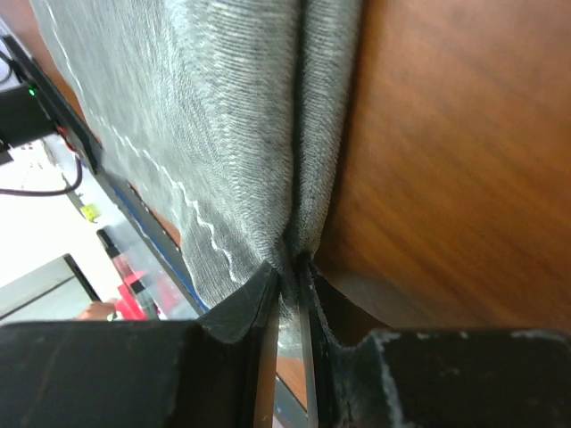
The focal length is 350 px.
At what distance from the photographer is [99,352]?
32 mm

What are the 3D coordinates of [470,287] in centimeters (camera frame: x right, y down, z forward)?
(4.6, 1.8, 9.0)

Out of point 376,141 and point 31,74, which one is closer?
point 376,141

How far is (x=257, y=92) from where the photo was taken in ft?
0.326

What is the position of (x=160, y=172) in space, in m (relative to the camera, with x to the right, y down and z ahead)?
(-0.092, -0.033, 0.244)

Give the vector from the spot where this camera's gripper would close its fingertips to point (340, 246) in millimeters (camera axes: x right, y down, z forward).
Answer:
(19, -8, -23)

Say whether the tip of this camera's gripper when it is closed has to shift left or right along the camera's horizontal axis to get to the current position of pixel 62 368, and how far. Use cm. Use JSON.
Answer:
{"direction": "left", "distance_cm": 1.9}

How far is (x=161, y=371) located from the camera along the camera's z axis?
0.031 metres

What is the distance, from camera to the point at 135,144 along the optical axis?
25.4 cm

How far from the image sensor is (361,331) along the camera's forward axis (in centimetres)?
7.4

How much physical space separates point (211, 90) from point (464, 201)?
83mm

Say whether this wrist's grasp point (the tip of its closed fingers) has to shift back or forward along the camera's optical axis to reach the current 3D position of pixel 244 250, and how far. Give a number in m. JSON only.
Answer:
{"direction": "forward", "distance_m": 0.027}

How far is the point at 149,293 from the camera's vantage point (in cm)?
83.4

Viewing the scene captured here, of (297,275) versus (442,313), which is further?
(297,275)

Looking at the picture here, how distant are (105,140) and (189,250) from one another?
0.156 meters

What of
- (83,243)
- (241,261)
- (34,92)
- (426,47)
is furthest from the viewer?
(83,243)

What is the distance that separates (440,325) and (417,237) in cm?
3.2

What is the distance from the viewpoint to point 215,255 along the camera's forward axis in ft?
0.653

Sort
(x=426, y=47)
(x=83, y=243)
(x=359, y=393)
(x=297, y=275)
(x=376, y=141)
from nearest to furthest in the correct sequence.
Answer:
(x=359, y=393)
(x=426, y=47)
(x=376, y=141)
(x=297, y=275)
(x=83, y=243)

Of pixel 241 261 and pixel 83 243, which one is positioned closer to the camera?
pixel 241 261

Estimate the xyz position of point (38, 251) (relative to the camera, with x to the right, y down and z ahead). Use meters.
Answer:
(-1.563, 0.199, 2.135)

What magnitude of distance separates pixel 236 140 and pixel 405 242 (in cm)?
6.0

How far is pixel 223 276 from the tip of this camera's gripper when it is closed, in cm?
6.1

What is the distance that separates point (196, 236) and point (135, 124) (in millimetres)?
88

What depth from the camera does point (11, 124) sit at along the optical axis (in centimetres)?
40.1

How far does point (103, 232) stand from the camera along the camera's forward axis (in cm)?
84.7

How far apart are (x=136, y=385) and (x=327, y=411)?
4.8 cm
